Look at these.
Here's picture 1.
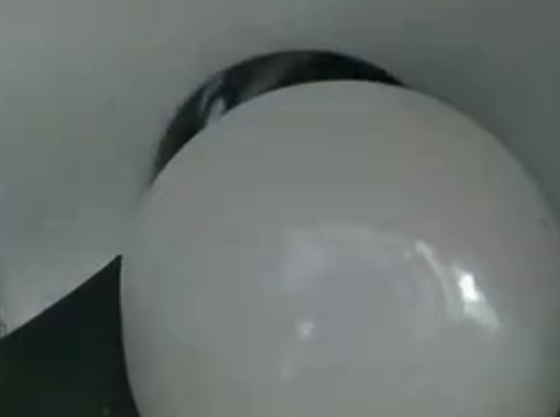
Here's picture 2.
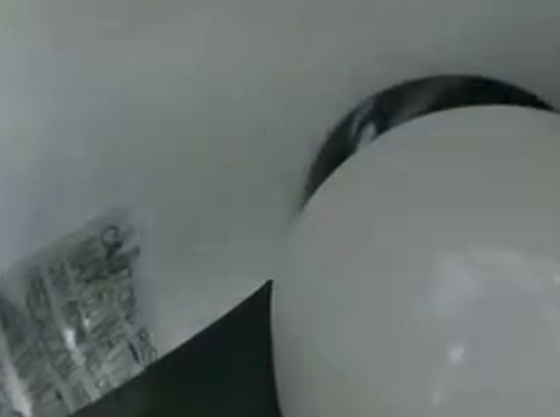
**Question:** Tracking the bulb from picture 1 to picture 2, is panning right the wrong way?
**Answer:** no

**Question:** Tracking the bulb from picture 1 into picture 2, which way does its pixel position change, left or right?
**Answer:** right

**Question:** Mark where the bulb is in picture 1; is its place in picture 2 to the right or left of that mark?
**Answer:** right

